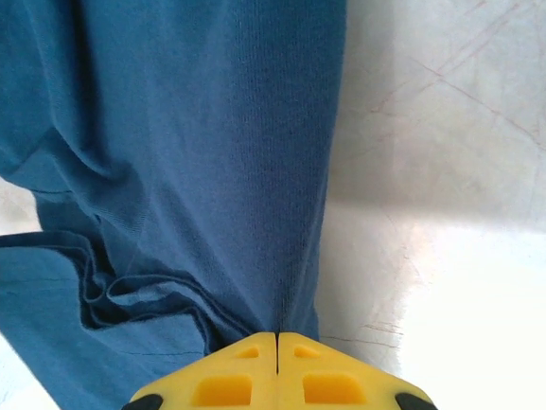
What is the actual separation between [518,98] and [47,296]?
240 mm

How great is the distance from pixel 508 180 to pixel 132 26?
0.442ft

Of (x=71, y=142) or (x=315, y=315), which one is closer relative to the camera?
(x=315, y=315)

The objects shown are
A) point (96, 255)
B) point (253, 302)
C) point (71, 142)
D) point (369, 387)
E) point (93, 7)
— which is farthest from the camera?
point (96, 255)

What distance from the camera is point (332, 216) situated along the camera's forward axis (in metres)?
0.120

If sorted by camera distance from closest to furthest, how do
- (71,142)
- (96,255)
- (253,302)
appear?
1. (253,302)
2. (71,142)
3. (96,255)

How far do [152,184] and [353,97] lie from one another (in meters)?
0.090

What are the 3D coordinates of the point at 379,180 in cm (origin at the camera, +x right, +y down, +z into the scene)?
(3.1, -0.7, 10.8)

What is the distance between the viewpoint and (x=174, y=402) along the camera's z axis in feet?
0.197

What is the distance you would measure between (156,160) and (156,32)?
0.046 meters

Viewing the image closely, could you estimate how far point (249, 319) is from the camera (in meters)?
0.128

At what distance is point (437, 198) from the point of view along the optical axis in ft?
0.331

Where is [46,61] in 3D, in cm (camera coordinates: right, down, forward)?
(-9.7, -6.2, 15.9)

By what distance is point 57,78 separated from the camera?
16.0 centimetres

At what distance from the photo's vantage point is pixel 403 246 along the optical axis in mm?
111

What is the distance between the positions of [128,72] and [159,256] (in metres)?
0.077

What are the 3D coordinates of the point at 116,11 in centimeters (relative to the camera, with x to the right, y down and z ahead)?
(-6.0, -7.4, 14.2)

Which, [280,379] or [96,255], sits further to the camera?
[96,255]

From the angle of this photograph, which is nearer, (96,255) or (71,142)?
(71,142)

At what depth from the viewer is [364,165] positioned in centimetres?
10.9

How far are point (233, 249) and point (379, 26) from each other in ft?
0.246

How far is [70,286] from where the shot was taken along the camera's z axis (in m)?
0.205

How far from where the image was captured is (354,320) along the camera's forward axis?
0.422ft
